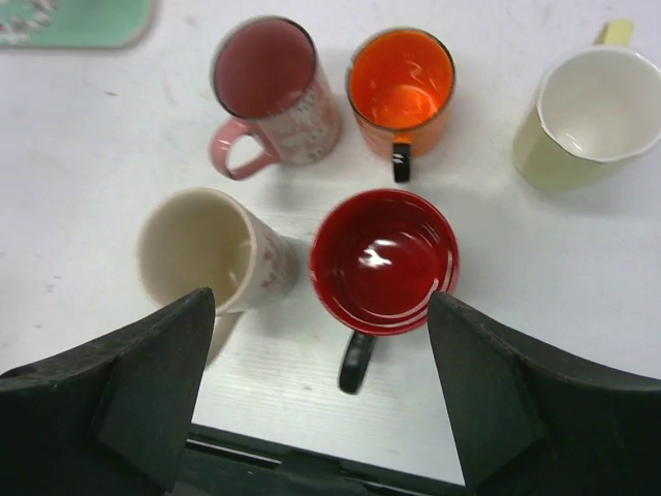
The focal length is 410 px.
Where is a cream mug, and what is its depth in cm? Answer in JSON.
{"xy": [593, 119], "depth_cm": 33.3}
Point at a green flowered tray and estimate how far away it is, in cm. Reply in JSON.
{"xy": [31, 23], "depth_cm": 51.0}
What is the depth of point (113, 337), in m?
0.095
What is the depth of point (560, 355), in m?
0.086
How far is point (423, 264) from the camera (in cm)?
36.5
